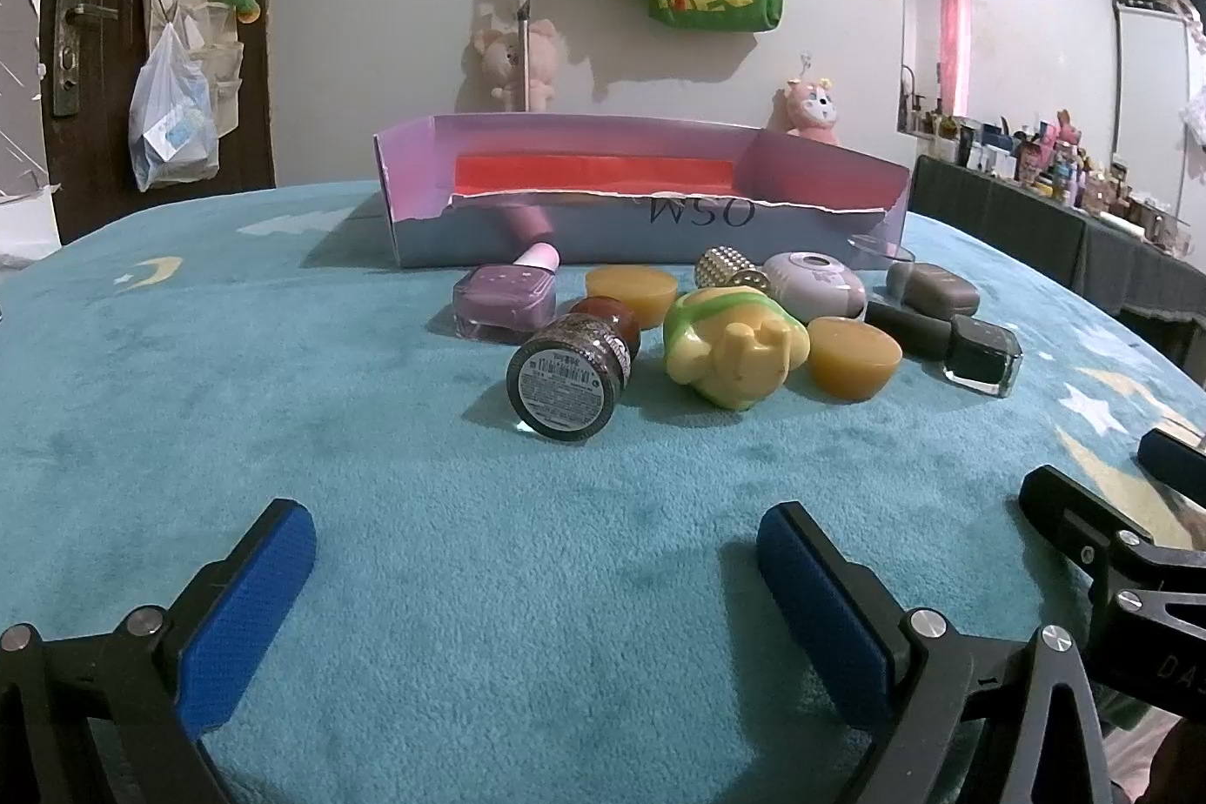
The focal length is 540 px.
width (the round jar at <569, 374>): 29 millimetres
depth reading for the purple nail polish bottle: 196 millimetres
